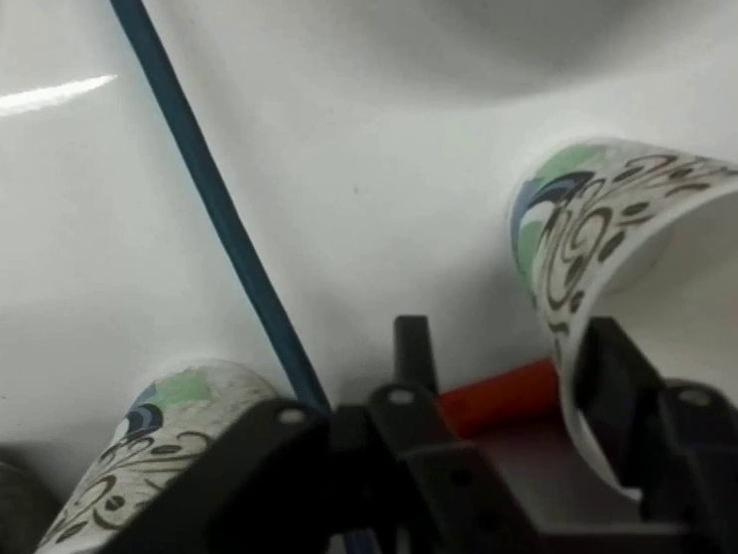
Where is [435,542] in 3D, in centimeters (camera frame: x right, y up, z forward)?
(0.8, -3.2, 8.7)

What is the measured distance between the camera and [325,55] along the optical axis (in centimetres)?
24.3

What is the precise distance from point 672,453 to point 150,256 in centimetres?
20.0

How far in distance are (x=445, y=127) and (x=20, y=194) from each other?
0.489 feet

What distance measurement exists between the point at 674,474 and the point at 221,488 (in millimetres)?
68

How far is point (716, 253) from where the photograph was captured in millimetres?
218

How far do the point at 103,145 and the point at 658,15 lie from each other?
0.192m

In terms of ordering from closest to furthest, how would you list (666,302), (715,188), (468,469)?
(468,469) < (715,188) < (666,302)

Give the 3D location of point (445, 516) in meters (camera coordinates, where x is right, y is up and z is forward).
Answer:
(0.009, -0.029, 0.089)

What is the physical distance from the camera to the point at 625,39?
250 millimetres

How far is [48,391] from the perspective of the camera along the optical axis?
0.924 ft

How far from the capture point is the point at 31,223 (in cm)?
25.6

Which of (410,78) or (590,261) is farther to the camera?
(410,78)

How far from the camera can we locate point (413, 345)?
15.0 centimetres

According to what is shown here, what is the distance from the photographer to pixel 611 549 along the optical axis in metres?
0.092

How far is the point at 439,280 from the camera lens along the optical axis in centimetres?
27.8

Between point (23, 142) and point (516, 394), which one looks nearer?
point (23, 142)
